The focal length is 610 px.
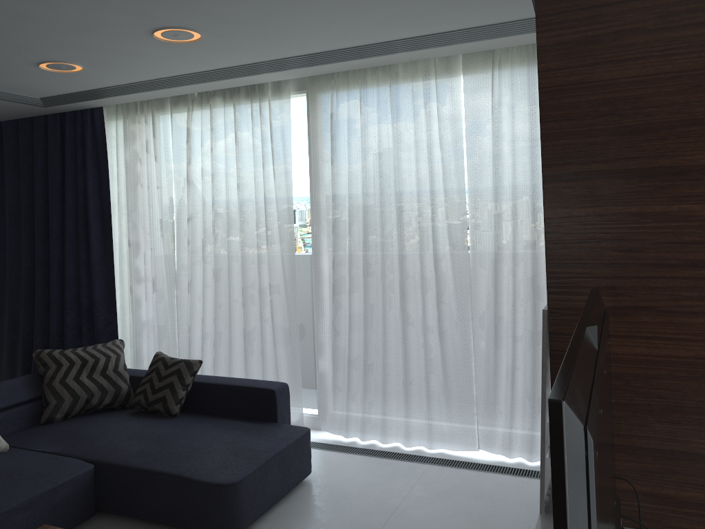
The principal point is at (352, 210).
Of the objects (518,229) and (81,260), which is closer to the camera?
(518,229)

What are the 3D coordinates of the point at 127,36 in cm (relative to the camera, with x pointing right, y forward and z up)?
(-120, 323, 92)

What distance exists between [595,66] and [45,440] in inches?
139

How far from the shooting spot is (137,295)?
199 inches

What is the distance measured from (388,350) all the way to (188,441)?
140 cm

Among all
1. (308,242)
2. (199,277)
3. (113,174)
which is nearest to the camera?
(308,242)

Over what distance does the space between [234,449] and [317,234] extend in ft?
5.13

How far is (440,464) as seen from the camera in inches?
149

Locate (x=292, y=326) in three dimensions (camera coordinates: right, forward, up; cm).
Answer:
(-44, 446, -86)

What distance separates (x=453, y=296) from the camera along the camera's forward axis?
3.93 meters

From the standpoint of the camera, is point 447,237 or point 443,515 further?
point 447,237

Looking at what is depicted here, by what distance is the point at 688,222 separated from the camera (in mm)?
1902

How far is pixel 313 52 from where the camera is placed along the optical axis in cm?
368

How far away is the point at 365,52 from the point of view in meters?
3.69

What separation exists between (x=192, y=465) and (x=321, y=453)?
1.13 meters

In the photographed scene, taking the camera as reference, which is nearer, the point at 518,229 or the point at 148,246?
the point at 518,229

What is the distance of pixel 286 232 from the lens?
4.50 m

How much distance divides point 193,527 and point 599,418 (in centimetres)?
259

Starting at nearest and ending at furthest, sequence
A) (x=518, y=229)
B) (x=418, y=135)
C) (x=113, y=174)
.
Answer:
(x=518, y=229) < (x=418, y=135) < (x=113, y=174)

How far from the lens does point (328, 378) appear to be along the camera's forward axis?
170 inches

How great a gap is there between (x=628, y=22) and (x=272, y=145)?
2.93 metres

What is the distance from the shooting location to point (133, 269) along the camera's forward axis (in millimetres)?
5044

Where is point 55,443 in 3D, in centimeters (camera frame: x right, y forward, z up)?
(-172, 352, -135)
